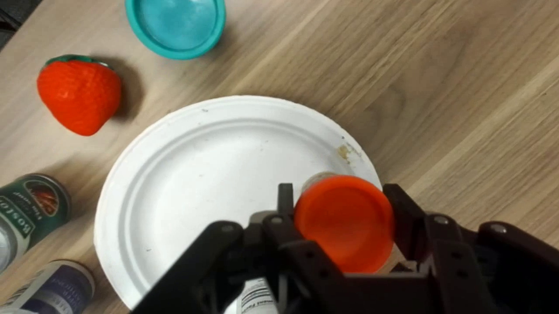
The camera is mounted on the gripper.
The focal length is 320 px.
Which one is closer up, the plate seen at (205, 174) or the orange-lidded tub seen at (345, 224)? orange-lidded tub
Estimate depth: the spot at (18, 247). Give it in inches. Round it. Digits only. 7
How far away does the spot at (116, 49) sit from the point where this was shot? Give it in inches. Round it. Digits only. 9
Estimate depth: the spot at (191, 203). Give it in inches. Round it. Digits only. 10
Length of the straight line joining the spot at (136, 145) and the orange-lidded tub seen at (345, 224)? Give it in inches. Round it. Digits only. 6
